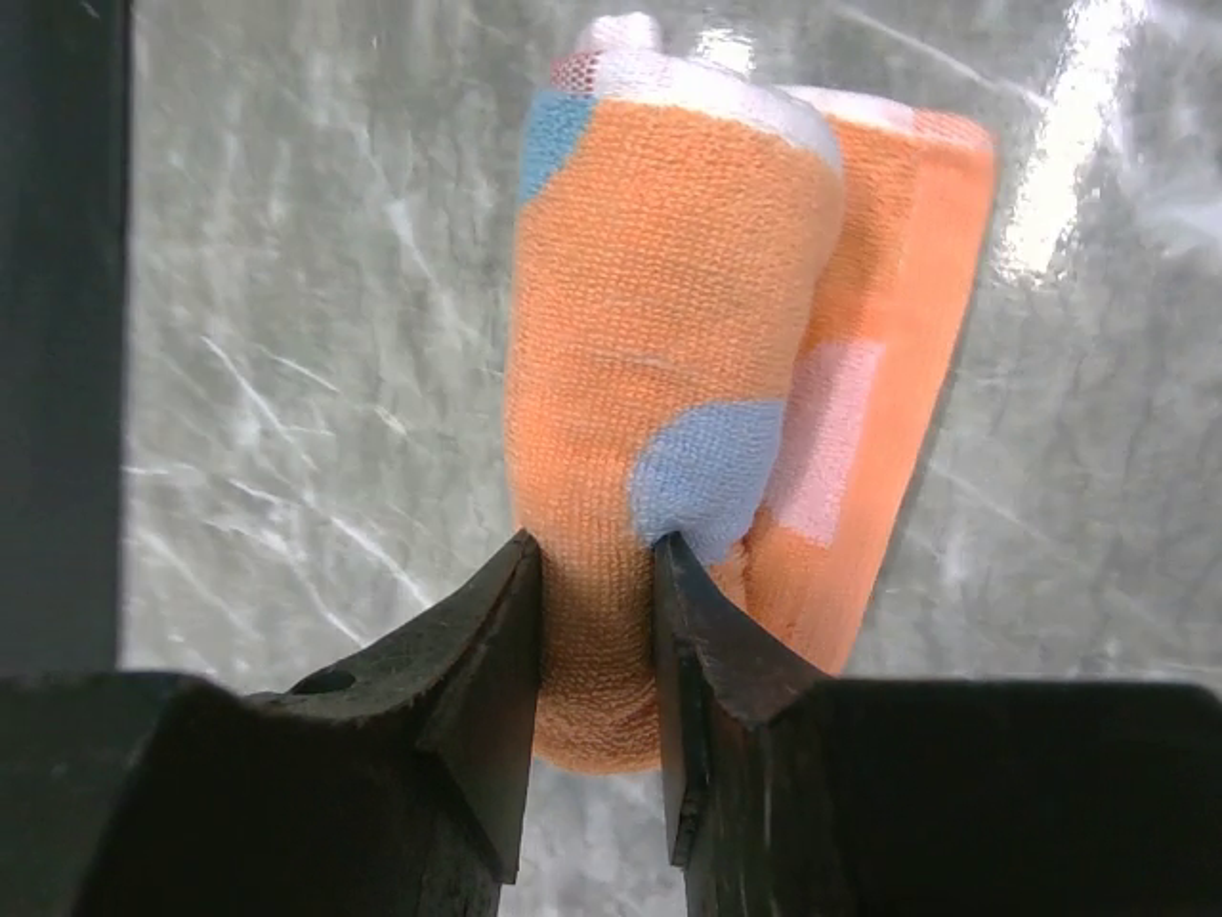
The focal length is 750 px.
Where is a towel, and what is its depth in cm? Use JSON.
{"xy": [745, 258], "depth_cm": 11.4}
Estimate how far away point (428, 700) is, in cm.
6.9
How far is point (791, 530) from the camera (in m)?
0.16
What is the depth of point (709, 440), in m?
0.12
